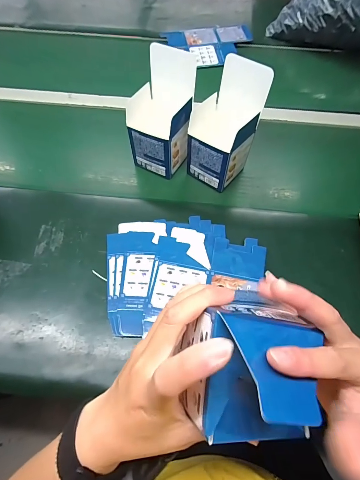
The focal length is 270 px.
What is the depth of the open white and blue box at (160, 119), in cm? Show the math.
Edges: (166, 45), (151, 172)
Real size ≈ 22.4 cm
Apparent size = √((166 − 151)² + (172 − 45)²) = 128 px
Distance = focal length × real size / apparent size = 270 × 22.4 / 128 = 47.2 cm
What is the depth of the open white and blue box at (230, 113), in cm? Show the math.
Edges: (245, 57), (203, 183)
Real size ≈ 22.2 cm
Apparent size = √((245 − 203)² + (183 − 57)²) = 133 px
Distance = focal length × real size / apparent size = 270 × 22.2 / 133 = 45.1 cm
